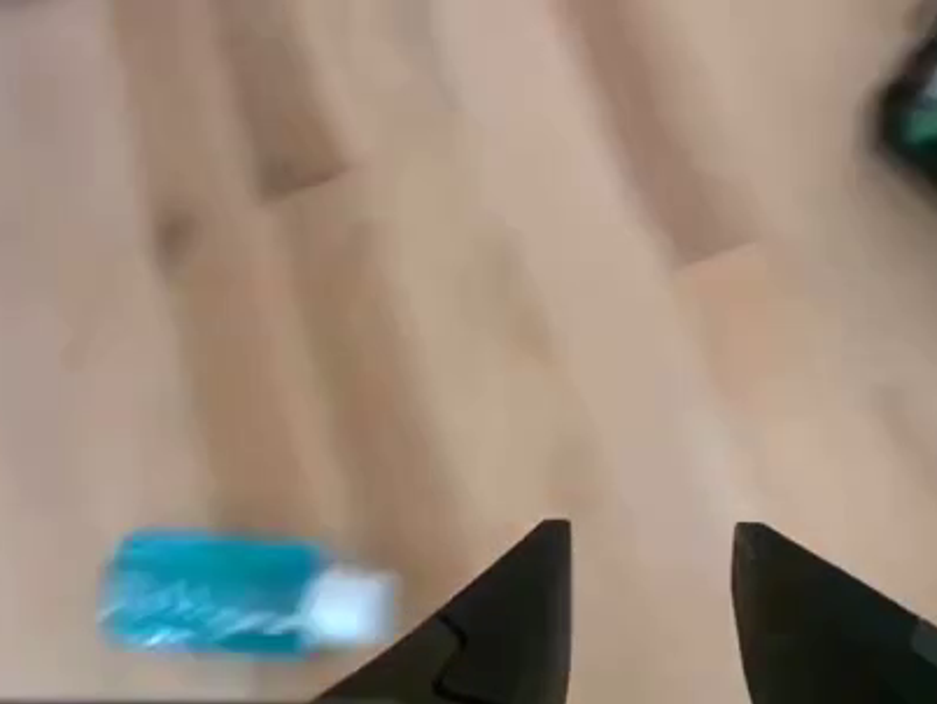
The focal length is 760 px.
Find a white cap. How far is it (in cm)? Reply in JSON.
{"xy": [350, 604], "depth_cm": 22.8}
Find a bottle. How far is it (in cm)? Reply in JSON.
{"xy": [210, 593], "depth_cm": 23.3}
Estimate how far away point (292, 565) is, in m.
0.235
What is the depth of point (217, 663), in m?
0.249
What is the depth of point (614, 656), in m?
0.236
